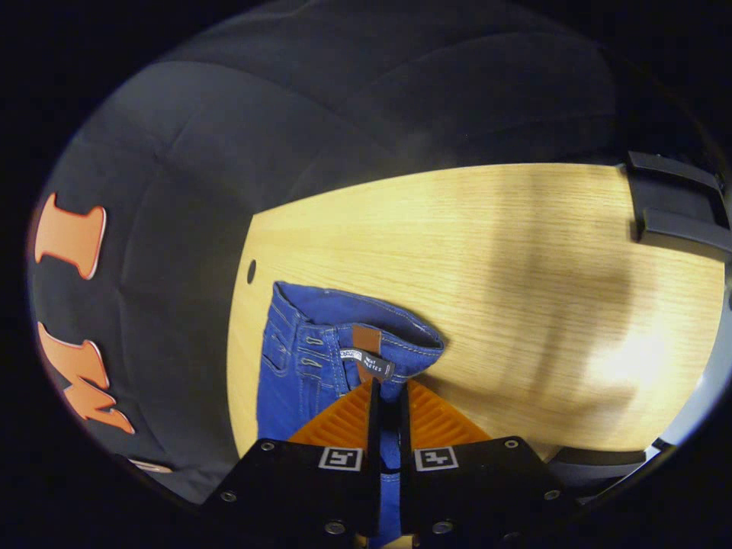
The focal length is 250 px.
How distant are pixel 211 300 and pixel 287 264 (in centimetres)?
35.0

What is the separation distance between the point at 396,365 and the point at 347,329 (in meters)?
0.056

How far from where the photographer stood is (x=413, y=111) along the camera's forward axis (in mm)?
469

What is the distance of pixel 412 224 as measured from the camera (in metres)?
0.191

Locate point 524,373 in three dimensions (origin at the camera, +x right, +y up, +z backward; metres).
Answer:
(0.088, -0.063, -0.105)

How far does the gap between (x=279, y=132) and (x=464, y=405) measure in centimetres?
65.9

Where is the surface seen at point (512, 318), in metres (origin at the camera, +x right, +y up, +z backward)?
(0.084, -0.028, -0.120)

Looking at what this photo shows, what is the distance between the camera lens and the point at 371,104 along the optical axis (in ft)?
1.470

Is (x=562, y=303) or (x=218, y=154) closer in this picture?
(x=562, y=303)

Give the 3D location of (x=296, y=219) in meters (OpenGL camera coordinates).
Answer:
(-0.111, 0.098, -0.368)

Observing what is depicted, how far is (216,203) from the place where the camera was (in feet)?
1.696

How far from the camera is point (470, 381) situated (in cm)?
12.8

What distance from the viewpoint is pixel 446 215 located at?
16.9 cm

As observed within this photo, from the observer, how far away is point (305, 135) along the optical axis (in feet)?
1.652

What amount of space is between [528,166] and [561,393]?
166 millimetres

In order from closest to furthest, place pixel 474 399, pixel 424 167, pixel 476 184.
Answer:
pixel 474 399
pixel 476 184
pixel 424 167

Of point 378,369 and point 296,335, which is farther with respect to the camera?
point 296,335

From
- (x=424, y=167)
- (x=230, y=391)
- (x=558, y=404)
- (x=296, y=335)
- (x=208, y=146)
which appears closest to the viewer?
(x=558, y=404)

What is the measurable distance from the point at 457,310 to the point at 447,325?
0.043 ft

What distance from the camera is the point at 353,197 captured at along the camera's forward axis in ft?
0.862

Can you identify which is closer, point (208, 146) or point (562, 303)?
point (562, 303)

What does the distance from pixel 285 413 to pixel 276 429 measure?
61mm

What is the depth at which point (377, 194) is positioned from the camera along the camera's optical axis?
23.4 centimetres
